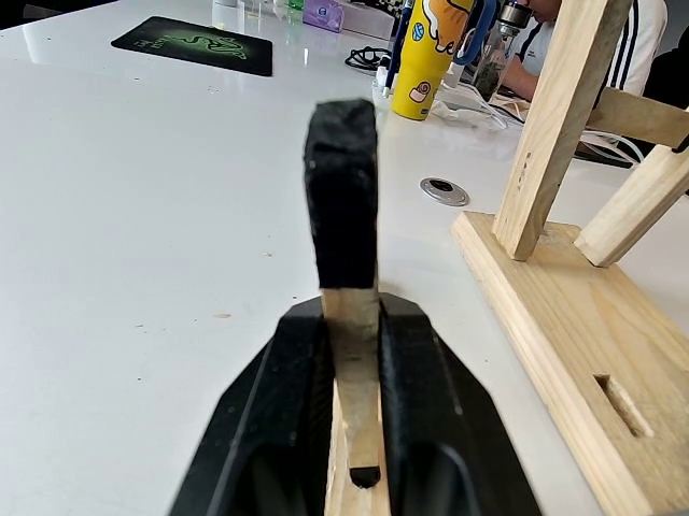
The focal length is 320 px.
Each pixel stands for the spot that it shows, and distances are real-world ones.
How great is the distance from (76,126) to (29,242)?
176mm

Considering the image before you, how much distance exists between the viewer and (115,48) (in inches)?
19.58

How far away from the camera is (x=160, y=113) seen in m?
0.37

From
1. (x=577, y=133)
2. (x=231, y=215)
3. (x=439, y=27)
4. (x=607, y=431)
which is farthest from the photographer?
(x=439, y=27)

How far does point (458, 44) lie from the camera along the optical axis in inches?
20.25

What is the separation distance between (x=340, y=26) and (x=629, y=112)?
1.13 metres

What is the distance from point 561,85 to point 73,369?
12.01 inches

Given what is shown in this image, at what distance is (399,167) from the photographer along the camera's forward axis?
40.7 centimetres

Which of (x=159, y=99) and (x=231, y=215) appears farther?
(x=159, y=99)

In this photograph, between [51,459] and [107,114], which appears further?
[107,114]

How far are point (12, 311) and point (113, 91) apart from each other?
33.7 cm

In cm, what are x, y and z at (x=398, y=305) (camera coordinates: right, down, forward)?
(1.2, 0.6, 8.2)

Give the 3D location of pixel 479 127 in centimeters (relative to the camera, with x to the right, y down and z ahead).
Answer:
(24.6, -29.8, 63.1)

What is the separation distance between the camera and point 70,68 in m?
0.41

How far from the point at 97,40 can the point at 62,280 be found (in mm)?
553

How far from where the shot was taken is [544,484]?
164mm

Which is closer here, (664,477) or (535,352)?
(664,477)

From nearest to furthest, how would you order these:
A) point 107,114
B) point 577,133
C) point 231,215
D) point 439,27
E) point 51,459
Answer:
point 51,459
point 577,133
point 231,215
point 107,114
point 439,27

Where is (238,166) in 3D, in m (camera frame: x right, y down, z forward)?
(-0.112, -0.114, 0.322)

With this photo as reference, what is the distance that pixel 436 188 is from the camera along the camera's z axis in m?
0.38

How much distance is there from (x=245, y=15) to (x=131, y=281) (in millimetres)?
1051

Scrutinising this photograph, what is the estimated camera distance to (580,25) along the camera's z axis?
17.8cm

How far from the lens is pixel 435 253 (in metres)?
0.29
